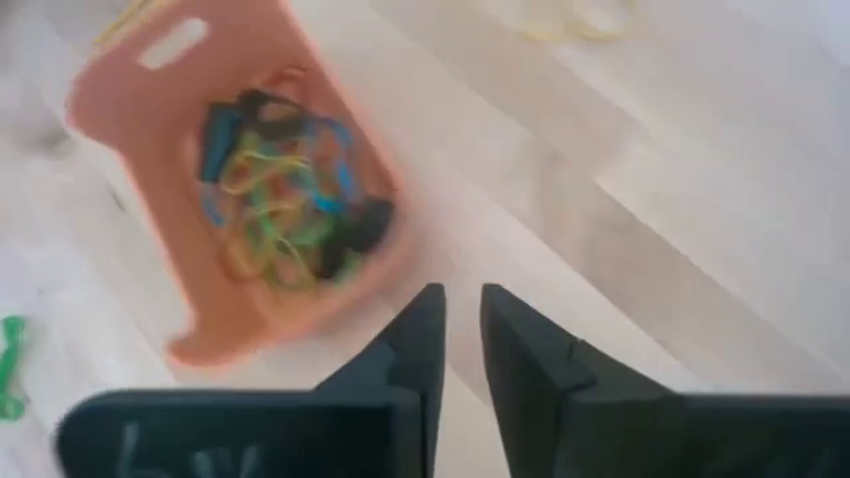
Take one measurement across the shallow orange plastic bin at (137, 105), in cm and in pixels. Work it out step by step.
Actual size ≈ 14.3 cm
Edges: (148, 208), (359, 117)
Size in pixels = √((359 - 148)² + (208 - 117)²) = 230 px
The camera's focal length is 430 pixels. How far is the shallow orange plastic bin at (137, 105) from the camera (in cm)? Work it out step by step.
Depth = focal length × actual size / size in pixels = 430 × 14.3 / 230 = 26.7 cm
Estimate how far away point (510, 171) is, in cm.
27.2
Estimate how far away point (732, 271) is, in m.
0.235
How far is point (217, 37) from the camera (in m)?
0.258
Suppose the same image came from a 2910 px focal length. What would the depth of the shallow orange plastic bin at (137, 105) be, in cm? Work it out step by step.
Depth = focal length × actual size / size in pixels = 2910 × 14.3 / 230 = 180.9 cm
